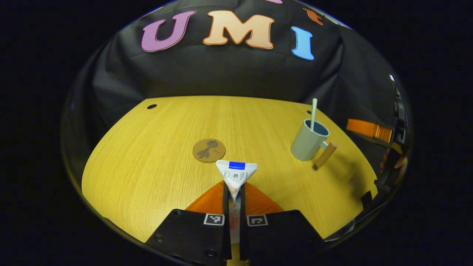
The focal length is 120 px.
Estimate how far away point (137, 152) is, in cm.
24.3
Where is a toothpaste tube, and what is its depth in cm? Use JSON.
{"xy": [235, 174], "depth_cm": 13.2}
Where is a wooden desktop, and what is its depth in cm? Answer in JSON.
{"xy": [147, 155], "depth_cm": 24.3}
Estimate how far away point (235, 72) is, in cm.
51.9
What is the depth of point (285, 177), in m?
0.24
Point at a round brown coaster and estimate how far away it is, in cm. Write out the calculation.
Location: (208, 150)
Edge pixels: (192, 150), (225, 150)
Size in the image = 225 - 192 = 33 px
Actual size ~ 8.2 cm
Distance = focal length * actual size / size in the image = 120 * 8.2 / 33 = 29.8 cm
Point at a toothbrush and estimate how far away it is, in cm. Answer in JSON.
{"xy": [313, 113], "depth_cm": 25.0}
